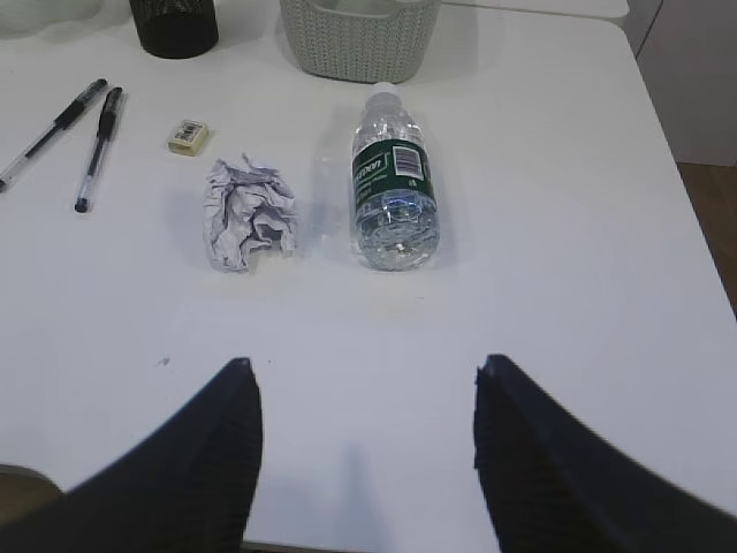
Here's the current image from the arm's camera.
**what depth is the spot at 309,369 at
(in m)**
0.366 m.

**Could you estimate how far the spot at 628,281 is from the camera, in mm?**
The depth is 425 mm.

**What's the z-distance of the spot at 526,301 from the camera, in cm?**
Estimated at 41.0 cm.

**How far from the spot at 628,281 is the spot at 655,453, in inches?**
Looks like 5.1 in.

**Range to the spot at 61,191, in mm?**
Approximately 451 mm.

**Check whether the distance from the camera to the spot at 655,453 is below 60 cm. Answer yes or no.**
Yes.

